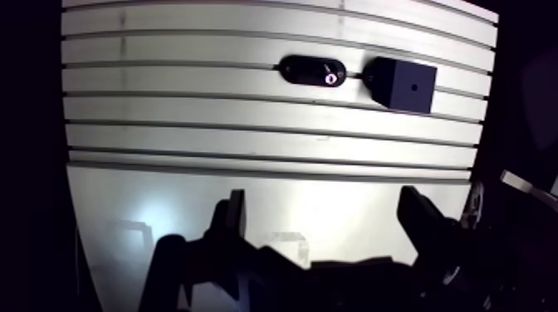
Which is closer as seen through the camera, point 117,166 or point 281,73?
point 281,73

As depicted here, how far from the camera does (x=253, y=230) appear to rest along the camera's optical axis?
568 millimetres

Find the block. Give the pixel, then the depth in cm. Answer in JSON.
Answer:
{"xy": [403, 84], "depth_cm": 42.8}

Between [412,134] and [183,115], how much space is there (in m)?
0.398

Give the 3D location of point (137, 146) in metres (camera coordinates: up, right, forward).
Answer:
(0.022, -0.220, 0.512)

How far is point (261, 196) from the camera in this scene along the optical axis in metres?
0.543

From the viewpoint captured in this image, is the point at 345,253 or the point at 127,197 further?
the point at 345,253

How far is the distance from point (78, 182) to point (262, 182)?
0.341 m

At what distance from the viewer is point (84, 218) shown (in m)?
0.540

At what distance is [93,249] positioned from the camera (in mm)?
565

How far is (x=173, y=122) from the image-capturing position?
0.505 meters

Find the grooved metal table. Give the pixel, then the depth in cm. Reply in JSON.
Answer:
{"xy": [248, 124], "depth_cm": 51.1}

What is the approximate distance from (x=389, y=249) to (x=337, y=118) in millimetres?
302

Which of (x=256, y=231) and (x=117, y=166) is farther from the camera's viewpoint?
(x=256, y=231)

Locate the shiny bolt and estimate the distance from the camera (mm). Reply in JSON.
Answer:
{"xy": [331, 78], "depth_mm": 440}

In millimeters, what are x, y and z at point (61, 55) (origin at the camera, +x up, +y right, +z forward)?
(183, -361, 452)

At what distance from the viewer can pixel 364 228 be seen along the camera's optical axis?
1.907 ft

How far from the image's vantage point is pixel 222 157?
530mm

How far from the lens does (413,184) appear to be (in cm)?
55.6

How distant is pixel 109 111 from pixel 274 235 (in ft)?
1.200

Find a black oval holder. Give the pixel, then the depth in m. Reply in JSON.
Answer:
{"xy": [311, 70], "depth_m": 0.468}
